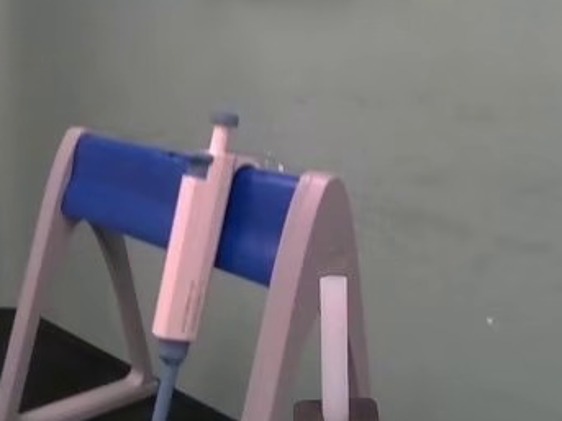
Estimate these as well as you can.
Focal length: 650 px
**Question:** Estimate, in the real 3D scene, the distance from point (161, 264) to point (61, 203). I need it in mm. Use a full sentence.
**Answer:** In the real scene, point (161, 264) and point (61, 203) are separated by 524mm, point to point.

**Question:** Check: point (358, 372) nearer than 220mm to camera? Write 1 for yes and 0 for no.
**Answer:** 0

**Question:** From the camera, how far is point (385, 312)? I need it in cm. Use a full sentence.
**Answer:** Point (385, 312) has a depth from the camera of 81.5cm.

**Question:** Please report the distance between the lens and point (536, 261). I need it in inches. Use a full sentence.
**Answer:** Measured from the camera, point (536, 261) is 26.9in away.

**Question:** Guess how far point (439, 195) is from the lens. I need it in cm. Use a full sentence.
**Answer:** The z-distance from the camera to point (439, 195) is 74.3cm.

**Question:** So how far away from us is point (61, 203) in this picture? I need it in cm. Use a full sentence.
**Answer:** Looking through the camera, point (61, 203) is about 55.3cm away.

